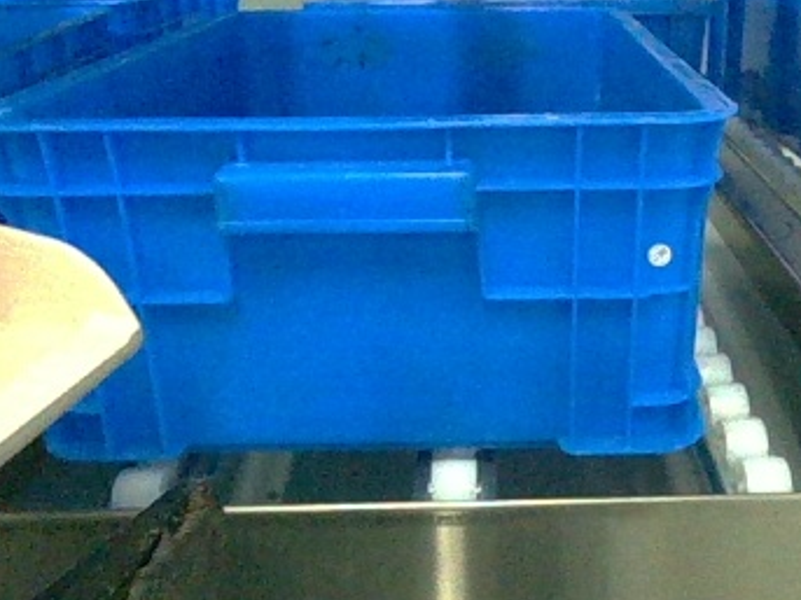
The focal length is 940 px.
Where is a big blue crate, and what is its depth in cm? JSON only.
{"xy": [377, 227], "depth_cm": 37.9}
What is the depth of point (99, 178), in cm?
38.5
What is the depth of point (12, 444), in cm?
25.8
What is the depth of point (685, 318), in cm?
42.1
